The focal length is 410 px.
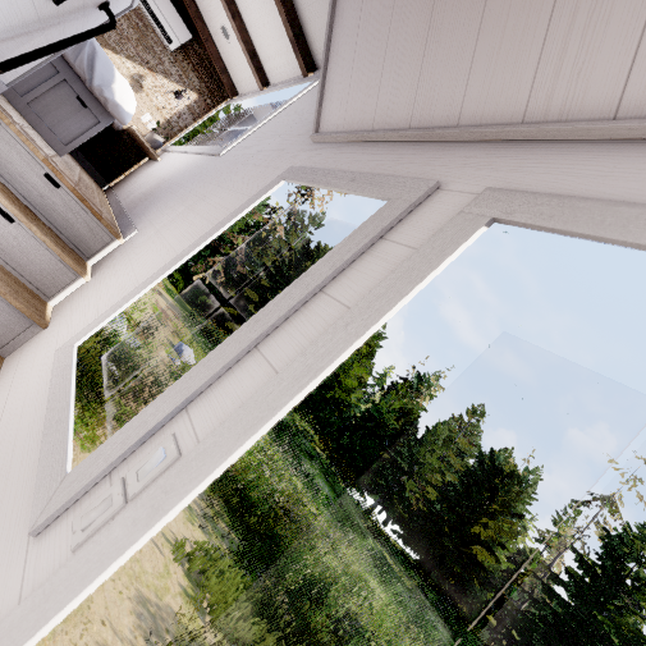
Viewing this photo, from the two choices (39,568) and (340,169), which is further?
(340,169)

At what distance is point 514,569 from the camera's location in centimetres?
7509

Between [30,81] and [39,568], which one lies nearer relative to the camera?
[39,568]

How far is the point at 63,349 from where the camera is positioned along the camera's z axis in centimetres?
167

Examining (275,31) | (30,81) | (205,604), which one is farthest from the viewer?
(205,604)

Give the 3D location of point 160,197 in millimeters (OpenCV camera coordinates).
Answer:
(-1232, -958, 3064)

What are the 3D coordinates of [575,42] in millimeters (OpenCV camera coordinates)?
(607, -677, 958)

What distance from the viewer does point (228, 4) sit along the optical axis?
13.3 ft

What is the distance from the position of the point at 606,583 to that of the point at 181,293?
177ft

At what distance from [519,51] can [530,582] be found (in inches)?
2329

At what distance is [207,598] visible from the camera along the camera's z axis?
6.07 metres

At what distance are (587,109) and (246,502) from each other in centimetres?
1059

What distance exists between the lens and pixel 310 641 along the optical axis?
697 cm

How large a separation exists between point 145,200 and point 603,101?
10.6 ft

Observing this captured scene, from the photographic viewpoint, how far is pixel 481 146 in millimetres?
1168

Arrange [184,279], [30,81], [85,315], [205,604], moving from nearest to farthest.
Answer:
[85,315], [30,81], [205,604], [184,279]

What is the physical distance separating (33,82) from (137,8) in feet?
8.92

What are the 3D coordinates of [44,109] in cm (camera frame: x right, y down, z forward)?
(-213, -164, 306)

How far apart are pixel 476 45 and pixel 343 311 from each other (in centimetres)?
94

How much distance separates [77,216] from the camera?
2.46m

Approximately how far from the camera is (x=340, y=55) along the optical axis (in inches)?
72.1

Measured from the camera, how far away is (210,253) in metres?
52.9

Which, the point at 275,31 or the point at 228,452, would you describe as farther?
the point at 275,31
